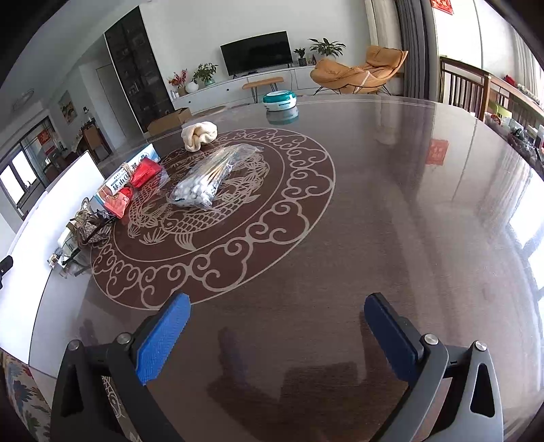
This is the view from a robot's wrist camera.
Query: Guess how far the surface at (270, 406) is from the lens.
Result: 89 millimeters
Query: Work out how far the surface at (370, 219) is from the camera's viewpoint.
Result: 162 millimeters
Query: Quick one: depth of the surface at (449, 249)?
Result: 126 millimeters
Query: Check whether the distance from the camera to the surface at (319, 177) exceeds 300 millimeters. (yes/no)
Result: No
